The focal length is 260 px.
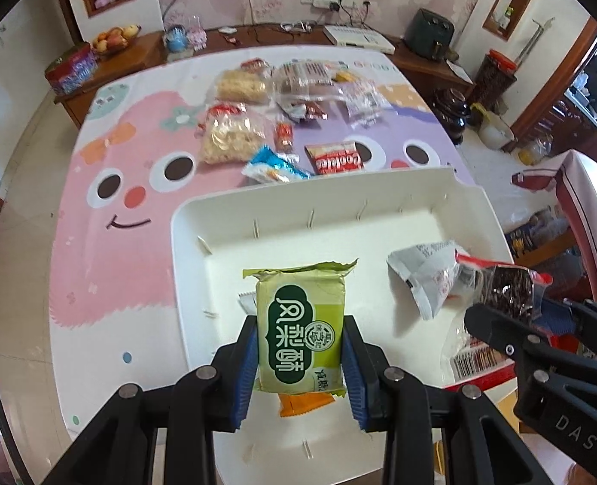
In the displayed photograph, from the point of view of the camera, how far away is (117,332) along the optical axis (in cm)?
23.4

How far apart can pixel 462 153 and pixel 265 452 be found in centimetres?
173.8

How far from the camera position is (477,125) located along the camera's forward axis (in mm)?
1453

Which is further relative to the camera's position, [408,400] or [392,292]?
[392,292]

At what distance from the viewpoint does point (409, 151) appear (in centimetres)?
36.6

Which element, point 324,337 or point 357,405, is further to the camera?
point 324,337

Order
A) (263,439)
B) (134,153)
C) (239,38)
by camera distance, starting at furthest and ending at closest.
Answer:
(239,38)
(134,153)
(263,439)

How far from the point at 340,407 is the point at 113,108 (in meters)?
0.598

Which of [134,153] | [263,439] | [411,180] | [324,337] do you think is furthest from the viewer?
[134,153]

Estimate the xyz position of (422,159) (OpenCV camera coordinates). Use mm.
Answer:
(191, -130, 363)

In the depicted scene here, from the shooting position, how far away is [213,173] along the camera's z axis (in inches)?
12.53

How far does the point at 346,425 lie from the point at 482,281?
0.654ft

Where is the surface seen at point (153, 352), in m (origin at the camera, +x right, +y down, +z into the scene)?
(-0.154, 0.114, 0.233)

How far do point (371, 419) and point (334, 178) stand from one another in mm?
198

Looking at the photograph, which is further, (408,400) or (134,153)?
(134,153)

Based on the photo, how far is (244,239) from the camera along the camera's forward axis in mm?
278

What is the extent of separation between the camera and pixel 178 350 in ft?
0.776

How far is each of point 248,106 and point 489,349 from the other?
417 millimetres

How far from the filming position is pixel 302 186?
0.742 ft

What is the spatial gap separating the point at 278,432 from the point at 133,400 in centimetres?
21.4

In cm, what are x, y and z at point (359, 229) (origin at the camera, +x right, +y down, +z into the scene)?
(7.1, -1.6, 30.2)

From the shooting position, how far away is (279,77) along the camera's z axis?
0.348 m

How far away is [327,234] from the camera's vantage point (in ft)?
0.972
